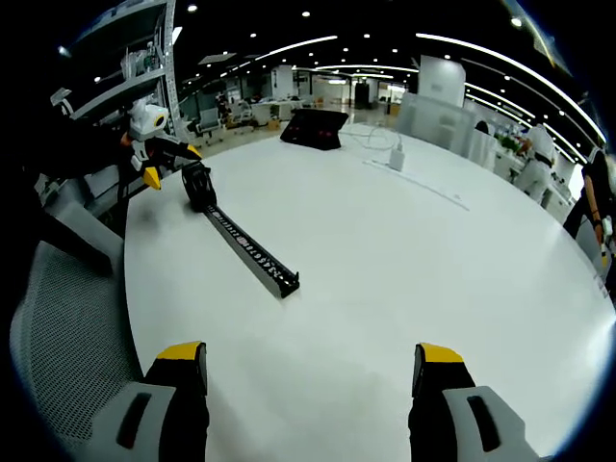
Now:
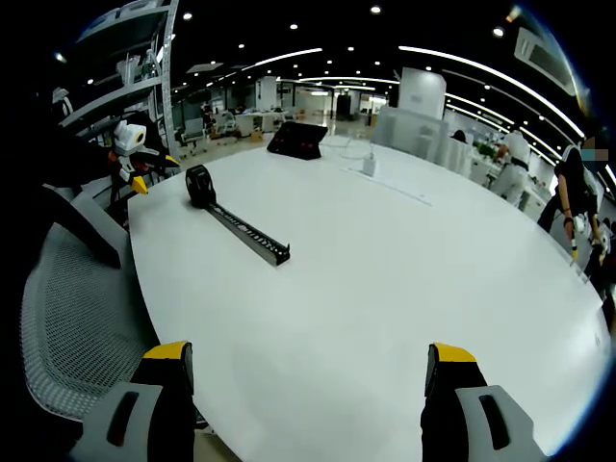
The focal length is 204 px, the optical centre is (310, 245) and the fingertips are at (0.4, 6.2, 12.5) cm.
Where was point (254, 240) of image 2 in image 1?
[255, 260]
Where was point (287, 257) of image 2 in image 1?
[295, 287]
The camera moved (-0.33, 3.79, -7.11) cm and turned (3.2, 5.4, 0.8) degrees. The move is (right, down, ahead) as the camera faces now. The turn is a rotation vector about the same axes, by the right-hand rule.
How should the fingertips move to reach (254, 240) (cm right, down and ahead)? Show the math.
Match in image 1: (255, 260)
Lens distortion: small
Without the rotation = (255, 260) rotated by (-3.2, -5.4, -0.8) degrees = (234, 273)
Disparity in y = 273 − 240 = 33 px
Pixels from centre = 273 − 245 = 28 px
Depth = (focal length × move down − pixels from centre × move ahead) / disparity = (204 × 3.79 − 28 × (-7.11)) / 33 = (773.16 − (-199.08)) / 33 = 972.24 / 33 = 29.5 cm
Right of the camera ≈ -8.2 cm
Down from the camera ≈ -0.9 cm
Offset = (right, down, depth) − fingertips = (-8.2, -0.9, 29.5) − (0.4, 6.2, 12.5) = (-8.6, -7.1, 17.0) cm
Would the fingertips close on that exact spot? no
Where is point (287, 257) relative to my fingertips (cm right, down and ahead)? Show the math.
Match in image 1: (295, 287)
Lens distortion: small
Without the rotation = (295, 287) rotated by (-3.2, -5.4, -0.8) degrees = (276, 300)
Disparity in y = 300 − 257 = 43 px
Pixels from centre = 300 − 245 = 55 px
Depth = (focal length × move down − pixels from centre × move ahead) / disparity = (204 × 3.79 − 55 × (-7.11)) / 43 = (773.16 − (-391.05)) / 43 = 1164.21 / 43 = 27.1 cm
Right of the camera = (x − centre x) × depth / focal length = (287 − 310) × 27.1 / 204 = -3.1 cm
Down from the camera = (y − centre y) × depth / focal length = (257 − 245) × 27.1 / 204 = 1.6 cm
Offset = (right, down, depth) − fingertips = (-3.1, 1.6, 27.1) − (0.4, 6.2, 12.5) = (-3.5, -4.6, 14.6) cm
Would the fingertips close on that exact spot? no
